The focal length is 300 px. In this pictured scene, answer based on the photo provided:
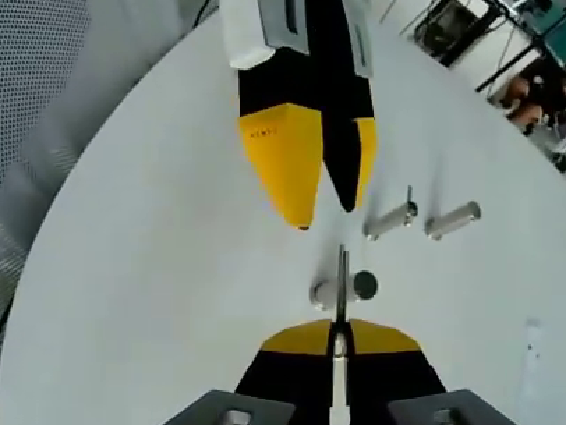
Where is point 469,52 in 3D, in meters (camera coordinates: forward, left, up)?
(1.516, -1.260, 1.106)

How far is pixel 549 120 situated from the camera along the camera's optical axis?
4.604 feet

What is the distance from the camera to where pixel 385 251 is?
0.27m

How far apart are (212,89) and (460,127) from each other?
14.67 inches

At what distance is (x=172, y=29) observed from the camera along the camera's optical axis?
26.7cm

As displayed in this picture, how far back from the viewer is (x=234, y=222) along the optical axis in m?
0.23

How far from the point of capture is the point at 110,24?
0.21 meters

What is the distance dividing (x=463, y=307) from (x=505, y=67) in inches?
73.03

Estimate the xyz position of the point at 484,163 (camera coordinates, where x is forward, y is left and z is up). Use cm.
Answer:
(38.1, -31.5, 7.3)

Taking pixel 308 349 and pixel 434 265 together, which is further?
pixel 434 265

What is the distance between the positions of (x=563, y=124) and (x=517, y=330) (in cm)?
220.9

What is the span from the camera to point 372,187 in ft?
0.95

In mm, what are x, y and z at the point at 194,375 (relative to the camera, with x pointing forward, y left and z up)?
(184, 67, -118)

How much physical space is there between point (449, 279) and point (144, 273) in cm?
29.6

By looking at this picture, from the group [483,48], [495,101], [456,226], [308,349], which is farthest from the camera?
[495,101]

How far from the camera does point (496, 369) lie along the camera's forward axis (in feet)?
0.84

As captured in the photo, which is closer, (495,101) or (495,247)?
(495,247)

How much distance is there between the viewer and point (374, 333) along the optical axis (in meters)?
0.09

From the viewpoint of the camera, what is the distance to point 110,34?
0.700 feet

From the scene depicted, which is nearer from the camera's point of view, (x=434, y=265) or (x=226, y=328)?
(x=226, y=328)

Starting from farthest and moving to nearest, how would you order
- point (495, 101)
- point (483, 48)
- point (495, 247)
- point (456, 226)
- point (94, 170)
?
point (495, 101) > point (483, 48) > point (495, 247) > point (456, 226) > point (94, 170)

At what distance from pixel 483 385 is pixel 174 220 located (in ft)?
1.22

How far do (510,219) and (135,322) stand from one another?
19.47 inches
